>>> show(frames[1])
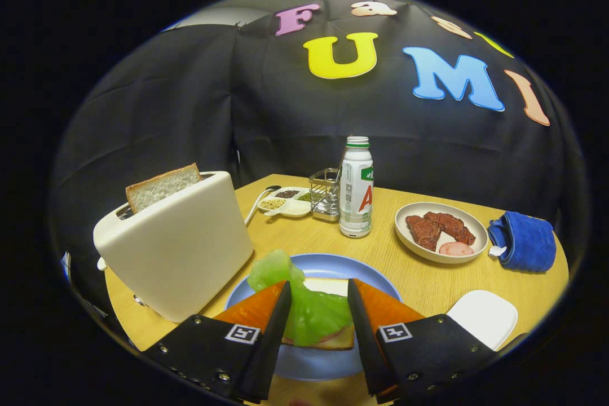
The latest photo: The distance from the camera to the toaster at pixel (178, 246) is 0.158 metres.
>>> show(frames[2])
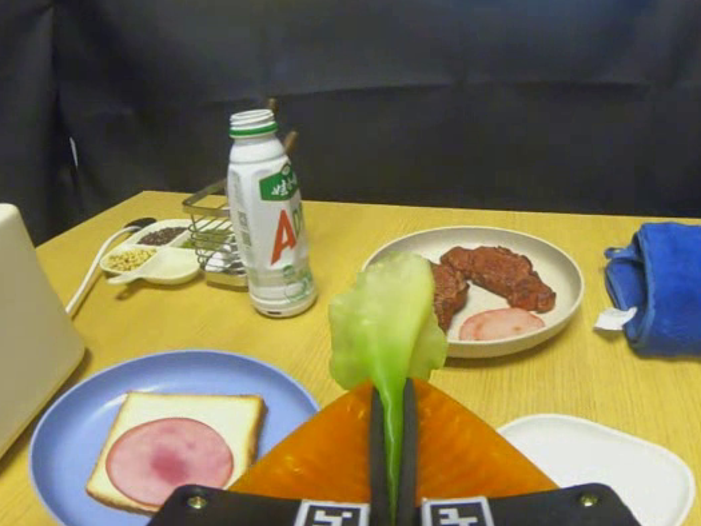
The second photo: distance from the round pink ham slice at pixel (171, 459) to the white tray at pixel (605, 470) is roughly 0.254 metres
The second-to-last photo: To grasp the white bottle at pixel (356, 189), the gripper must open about 0.060 metres.
